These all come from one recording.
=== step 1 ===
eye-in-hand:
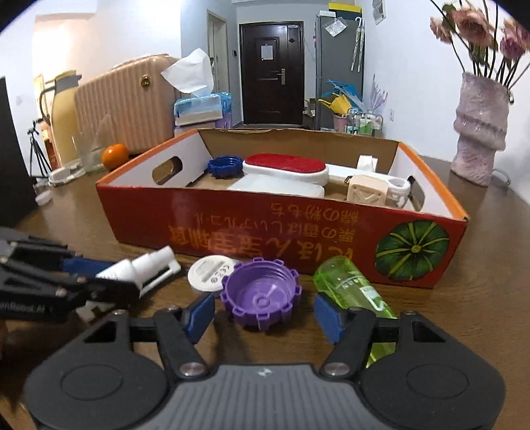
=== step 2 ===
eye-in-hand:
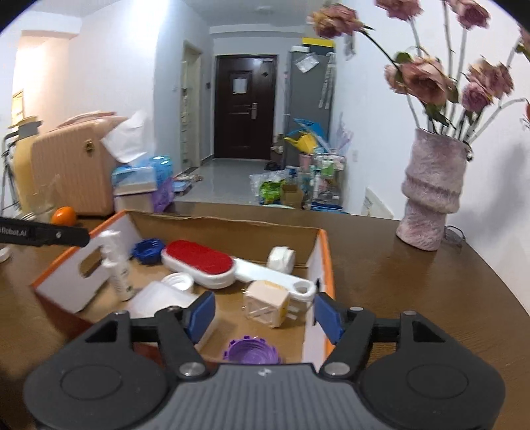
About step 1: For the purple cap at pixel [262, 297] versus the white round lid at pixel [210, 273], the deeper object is the white round lid.
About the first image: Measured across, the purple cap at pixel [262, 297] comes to 5.2 centimetres.
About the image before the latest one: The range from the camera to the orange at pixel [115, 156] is 43.1 centimetres.
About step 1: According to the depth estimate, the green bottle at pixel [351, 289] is 14.2 centimetres from the camera.
